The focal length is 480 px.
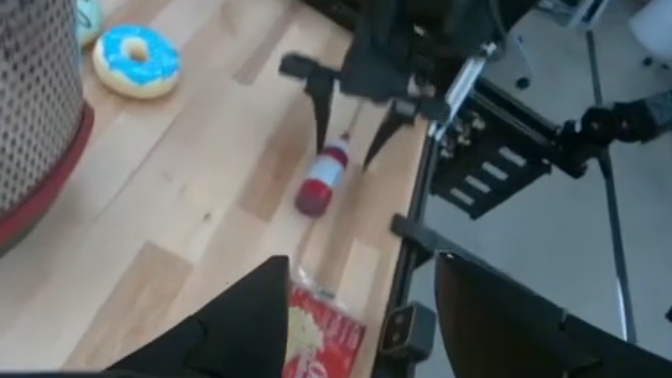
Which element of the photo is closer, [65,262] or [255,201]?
[65,262]

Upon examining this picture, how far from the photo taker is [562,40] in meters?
3.67

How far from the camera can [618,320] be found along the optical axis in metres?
2.12

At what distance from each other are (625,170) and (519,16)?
2.82 meters

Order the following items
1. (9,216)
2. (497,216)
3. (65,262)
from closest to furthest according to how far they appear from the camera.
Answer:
(9,216)
(65,262)
(497,216)

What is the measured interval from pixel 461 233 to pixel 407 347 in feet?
5.22

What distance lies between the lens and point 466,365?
0.09m

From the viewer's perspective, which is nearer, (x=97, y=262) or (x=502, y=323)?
(x=502, y=323)

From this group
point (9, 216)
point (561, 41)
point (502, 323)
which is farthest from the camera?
point (561, 41)

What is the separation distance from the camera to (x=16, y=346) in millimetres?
321

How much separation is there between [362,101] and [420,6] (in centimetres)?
22.2

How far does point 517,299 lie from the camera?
0.08m

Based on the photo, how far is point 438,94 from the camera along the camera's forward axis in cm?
73.3

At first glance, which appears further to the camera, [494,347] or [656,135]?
[656,135]

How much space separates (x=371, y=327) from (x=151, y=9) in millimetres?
434

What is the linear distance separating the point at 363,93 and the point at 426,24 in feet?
0.28

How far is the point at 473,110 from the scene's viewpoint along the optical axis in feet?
2.49

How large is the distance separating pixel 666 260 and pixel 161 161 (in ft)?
9.70

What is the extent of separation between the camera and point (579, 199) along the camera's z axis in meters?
2.52

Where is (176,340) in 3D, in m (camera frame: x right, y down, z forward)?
(-0.022, 0.021, 0.065)

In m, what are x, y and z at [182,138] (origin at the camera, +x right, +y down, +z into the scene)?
(-0.155, -0.051, 0.474)

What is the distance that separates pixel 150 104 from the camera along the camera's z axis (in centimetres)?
47.8

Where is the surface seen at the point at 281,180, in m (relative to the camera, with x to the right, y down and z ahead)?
(-0.058, -0.009, 0.506)
